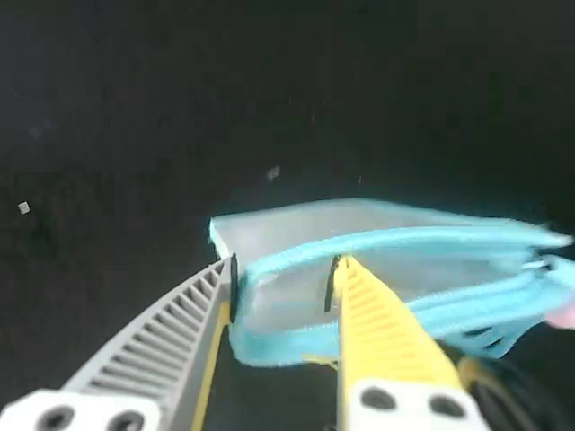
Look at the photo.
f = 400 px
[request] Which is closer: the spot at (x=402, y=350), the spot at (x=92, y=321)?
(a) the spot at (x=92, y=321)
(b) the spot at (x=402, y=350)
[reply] b
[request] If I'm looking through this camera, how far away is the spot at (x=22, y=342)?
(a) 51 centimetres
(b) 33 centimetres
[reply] b
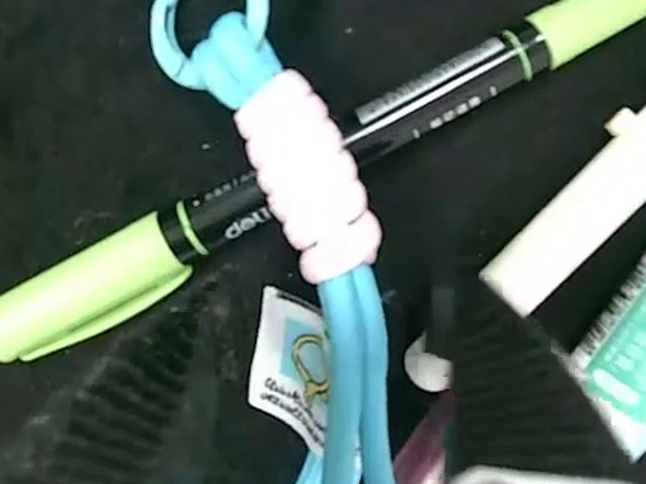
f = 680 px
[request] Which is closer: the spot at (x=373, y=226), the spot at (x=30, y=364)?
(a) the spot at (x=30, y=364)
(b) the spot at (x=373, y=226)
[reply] b
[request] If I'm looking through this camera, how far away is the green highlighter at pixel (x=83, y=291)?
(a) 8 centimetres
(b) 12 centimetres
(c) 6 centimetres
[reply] b
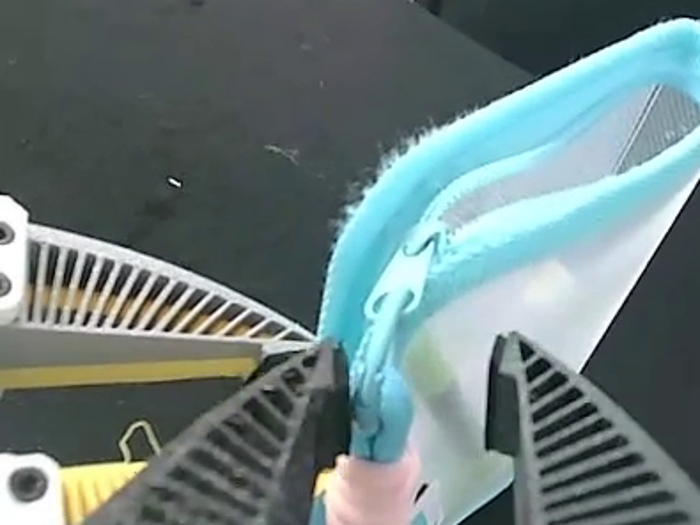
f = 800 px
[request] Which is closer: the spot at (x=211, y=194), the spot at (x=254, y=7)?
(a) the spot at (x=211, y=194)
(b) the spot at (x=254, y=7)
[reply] a
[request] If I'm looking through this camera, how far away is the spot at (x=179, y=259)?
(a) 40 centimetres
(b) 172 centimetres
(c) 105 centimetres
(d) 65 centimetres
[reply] a
